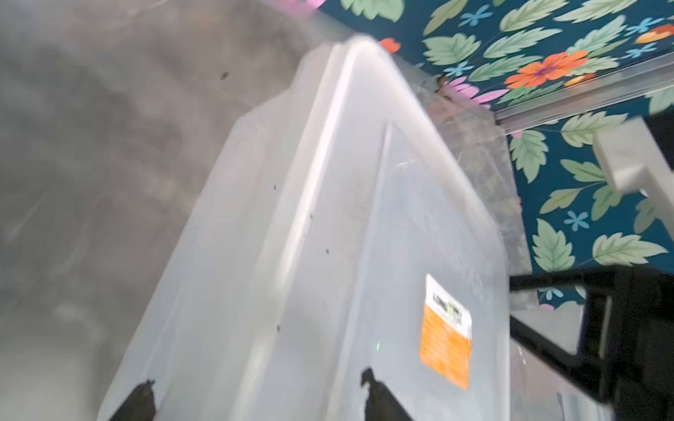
### Is the surface at (157, 273) more in the foreground than the surface at (532, 7)?
A: Yes
B: No
A

### Checking: how far is the surface at (563, 94) from the surface at (576, 365)?
A: 0.102m
B: 0.223m
C: 0.491m
D: 0.046m
C

### What's the distance from my viewpoint to the surface at (409, 165)?
A: 0.107m
B: 0.415m
C: 0.211m
D: 0.055m
C

### depth check: the surface at (563, 94) vs the surface at (183, 133), which is farther
A: the surface at (563, 94)
B: the surface at (183, 133)
A

### How far from the camera would you say the surface at (576, 365) is?
A: 0.099m
B: 0.198m
C: 0.049m
B

